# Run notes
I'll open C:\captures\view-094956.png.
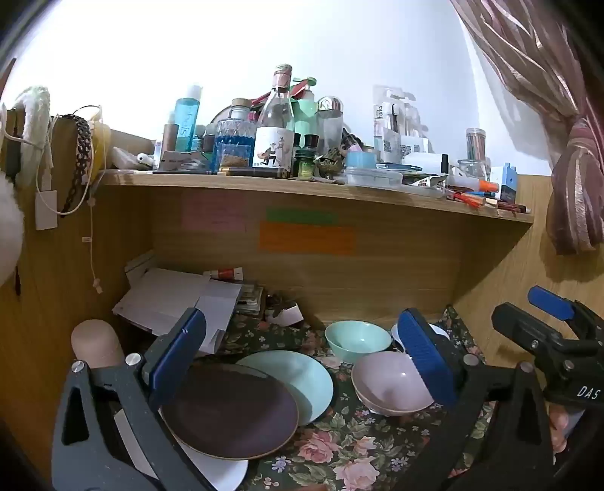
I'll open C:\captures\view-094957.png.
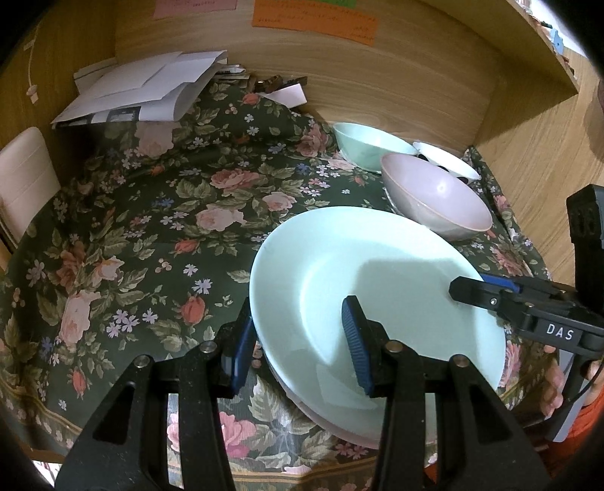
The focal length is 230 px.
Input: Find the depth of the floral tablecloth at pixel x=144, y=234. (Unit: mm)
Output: Around 185 millimeters
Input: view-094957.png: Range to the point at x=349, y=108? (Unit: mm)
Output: Around 371 millimeters
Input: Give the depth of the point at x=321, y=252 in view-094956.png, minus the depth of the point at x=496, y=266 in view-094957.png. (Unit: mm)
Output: 273 millimeters
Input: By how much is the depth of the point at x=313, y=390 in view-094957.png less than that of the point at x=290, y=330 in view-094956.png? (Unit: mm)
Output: 345 millimeters
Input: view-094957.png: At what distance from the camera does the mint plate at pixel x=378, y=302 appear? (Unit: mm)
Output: Around 141 millimeters
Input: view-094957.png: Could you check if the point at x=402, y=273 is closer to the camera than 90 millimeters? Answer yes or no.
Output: No
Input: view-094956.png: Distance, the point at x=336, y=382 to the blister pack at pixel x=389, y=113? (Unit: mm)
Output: Around 526 millimeters
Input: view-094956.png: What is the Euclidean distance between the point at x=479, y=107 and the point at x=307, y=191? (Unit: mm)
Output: Around 634 millimeters
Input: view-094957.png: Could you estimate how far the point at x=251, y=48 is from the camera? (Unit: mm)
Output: Around 271 millimeters
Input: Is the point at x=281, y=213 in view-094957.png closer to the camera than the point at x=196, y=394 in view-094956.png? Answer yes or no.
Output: Yes
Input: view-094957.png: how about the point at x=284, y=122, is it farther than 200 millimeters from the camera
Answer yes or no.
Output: Yes
